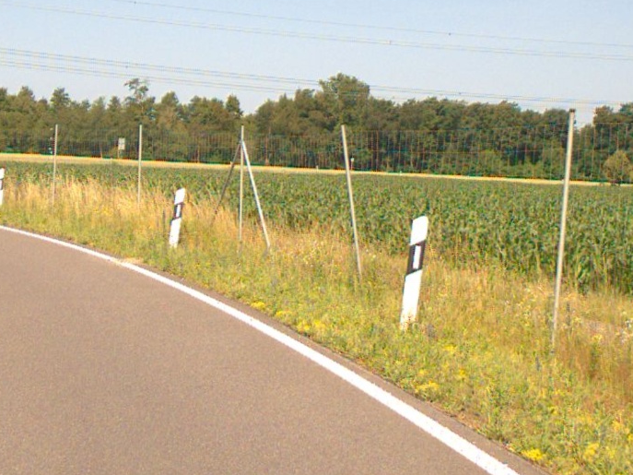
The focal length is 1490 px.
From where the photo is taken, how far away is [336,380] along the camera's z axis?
1024cm

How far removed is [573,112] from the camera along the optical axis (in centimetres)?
1200

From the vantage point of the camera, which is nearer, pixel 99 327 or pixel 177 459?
pixel 177 459

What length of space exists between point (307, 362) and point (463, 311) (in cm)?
288

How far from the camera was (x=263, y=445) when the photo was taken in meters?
8.04

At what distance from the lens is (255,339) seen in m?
12.4

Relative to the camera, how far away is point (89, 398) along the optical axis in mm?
9664

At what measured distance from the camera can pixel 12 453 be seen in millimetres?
7792

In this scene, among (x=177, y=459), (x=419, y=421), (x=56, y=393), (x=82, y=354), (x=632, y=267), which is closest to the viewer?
(x=177, y=459)

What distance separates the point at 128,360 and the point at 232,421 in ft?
8.86

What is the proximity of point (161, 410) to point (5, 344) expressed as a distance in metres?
3.57

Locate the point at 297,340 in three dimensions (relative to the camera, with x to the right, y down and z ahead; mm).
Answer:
(-162, 808, 12378)

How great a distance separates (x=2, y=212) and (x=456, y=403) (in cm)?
2177

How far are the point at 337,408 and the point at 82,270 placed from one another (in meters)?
10.6

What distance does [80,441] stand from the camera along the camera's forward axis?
8131 mm

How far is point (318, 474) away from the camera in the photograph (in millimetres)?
7291

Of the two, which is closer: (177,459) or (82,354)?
(177,459)

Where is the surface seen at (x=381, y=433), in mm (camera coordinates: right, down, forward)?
(364, 1048, 8519)

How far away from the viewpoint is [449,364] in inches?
424

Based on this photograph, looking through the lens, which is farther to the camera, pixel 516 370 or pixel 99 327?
pixel 99 327

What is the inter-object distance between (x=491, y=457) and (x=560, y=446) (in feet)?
1.15

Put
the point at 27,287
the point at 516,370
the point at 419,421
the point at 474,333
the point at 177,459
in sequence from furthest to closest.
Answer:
1. the point at 27,287
2. the point at 474,333
3. the point at 516,370
4. the point at 419,421
5. the point at 177,459

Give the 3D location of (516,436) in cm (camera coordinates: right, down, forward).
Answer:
(108, 103, 825)
